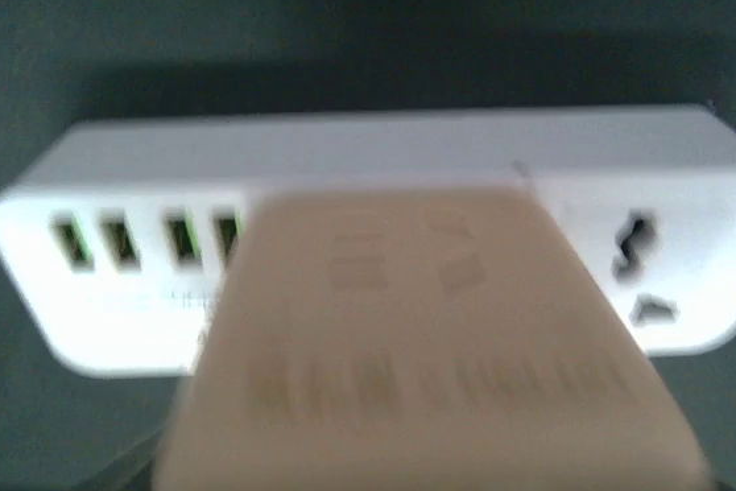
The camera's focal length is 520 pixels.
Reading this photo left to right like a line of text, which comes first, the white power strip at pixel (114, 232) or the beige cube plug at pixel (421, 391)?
the white power strip

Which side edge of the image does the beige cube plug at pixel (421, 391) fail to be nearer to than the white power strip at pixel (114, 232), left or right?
left

